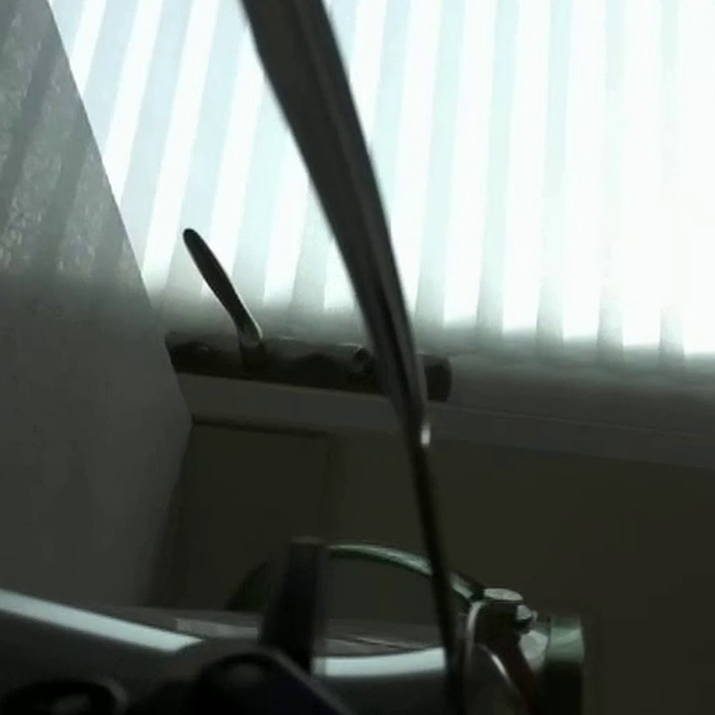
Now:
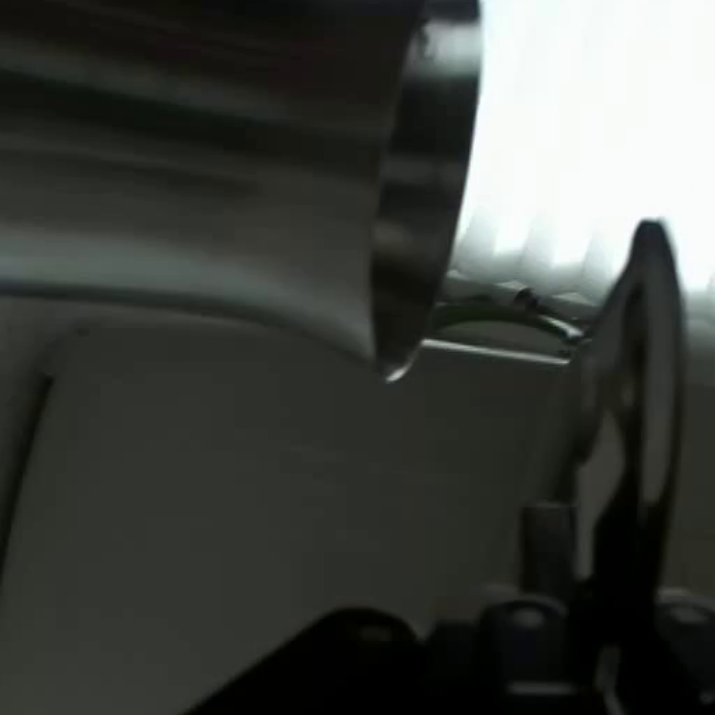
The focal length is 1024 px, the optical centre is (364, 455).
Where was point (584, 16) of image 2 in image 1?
[371, 34]
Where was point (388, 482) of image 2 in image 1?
out of view
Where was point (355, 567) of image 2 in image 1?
out of view
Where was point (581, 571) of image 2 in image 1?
on the gripper
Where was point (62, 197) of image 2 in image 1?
out of view
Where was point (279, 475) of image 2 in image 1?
out of view
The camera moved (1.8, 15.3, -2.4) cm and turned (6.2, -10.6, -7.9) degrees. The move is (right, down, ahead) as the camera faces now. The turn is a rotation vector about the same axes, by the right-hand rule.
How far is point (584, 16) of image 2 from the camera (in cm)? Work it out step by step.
Same point in image 1: (371, 34)
Lens distortion: small
Corrected for the turn = (371, 34) rotated by (-6.2, 10.6, 7.9) degrees = (609, 168)
Parallax in y = 168 - 16 = 152 px
Pixels from centre = 168 - 455 = -287 px
Depth = (focal length × move down - pixels from centre × move ahead) / parallax = (1024 × 15.3 - (-287) × (-2.4)) / 152 = (15667.2 - 688.8) / 152 = 14978.4 / 152 = 98.5 cm
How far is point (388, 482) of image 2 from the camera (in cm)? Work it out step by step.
Same point in image 1: out of view, so can't triangulate
Depth ≈ 37.8 cm
